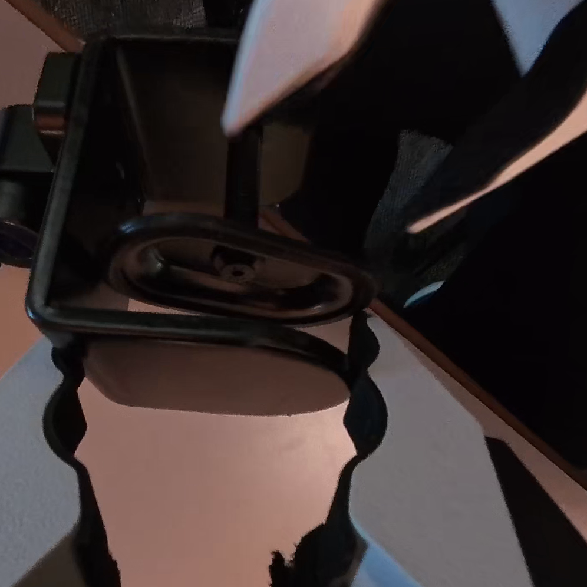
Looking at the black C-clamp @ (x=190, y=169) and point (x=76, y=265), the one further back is the black C-clamp @ (x=190, y=169).
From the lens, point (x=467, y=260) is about 44.0cm away.
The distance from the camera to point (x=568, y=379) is 36.8cm.
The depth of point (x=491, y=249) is 40.9cm.
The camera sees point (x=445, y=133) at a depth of 38.7cm.
